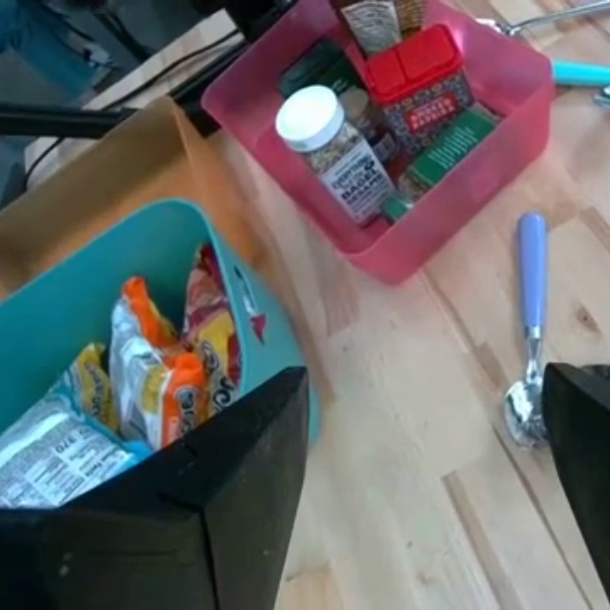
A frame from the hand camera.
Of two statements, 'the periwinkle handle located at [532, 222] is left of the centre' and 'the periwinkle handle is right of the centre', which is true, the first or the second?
The second

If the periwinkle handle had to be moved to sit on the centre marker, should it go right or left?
Left

